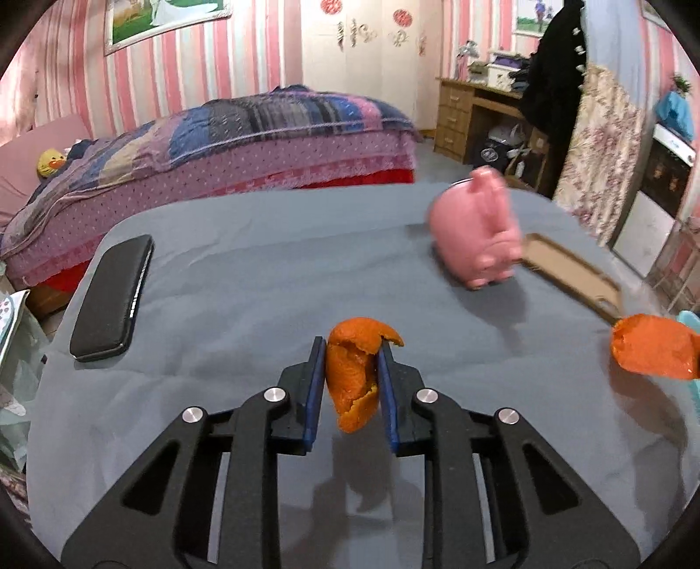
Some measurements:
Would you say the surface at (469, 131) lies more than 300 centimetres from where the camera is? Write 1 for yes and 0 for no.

0

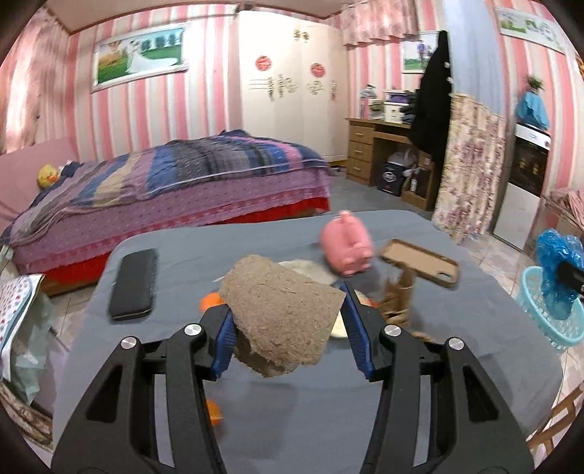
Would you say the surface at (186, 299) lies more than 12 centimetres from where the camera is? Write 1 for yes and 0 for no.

1

